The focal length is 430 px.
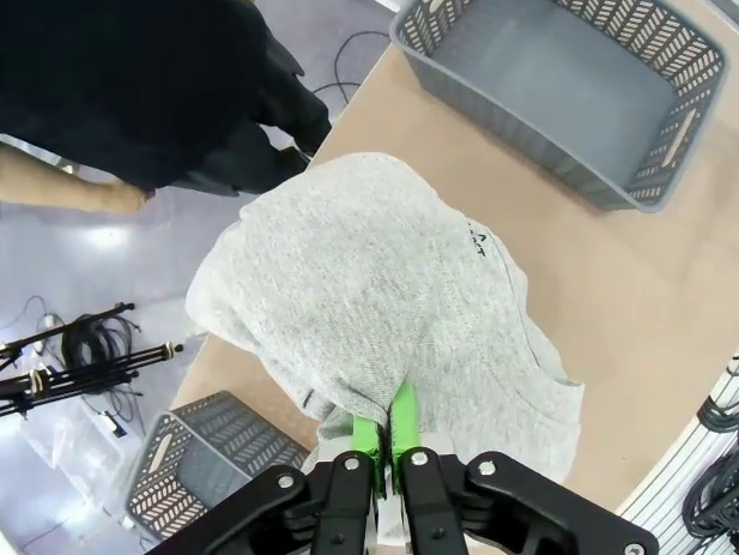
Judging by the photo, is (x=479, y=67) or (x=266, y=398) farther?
(x=266, y=398)

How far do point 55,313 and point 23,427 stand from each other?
0.766 meters

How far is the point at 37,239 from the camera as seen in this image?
5.829ft

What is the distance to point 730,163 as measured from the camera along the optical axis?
1.317 ft

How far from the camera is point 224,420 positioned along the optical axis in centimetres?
49.7

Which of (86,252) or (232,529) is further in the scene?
(86,252)

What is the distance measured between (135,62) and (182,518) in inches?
24.36

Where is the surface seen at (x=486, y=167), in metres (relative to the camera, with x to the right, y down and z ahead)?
(0.134, -0.126, 0.473)

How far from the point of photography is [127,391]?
1.672 meters

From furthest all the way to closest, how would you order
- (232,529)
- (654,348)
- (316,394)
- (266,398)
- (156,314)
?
(156,314)
(266,398)
(654,348)
(316,394)
(232,529)

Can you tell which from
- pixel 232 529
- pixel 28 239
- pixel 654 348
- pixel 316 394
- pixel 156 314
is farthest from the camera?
pixel 28 239

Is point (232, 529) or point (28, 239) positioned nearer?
point (232, 529)

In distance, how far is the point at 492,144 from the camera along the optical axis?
469 mm

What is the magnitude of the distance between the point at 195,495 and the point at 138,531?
176.2cm

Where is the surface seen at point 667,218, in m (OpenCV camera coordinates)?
(0.356, -0.071, 0.428)

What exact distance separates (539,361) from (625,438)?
0.409 meters

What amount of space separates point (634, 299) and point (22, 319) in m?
2.647

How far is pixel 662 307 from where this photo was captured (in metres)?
0.436

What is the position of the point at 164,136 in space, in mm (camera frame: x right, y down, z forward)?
(-284, -197, 535)

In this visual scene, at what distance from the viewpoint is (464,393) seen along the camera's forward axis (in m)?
0.159

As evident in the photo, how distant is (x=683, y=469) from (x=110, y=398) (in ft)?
6.879

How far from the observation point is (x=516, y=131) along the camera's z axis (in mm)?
391

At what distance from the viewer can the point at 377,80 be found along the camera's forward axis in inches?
19.43
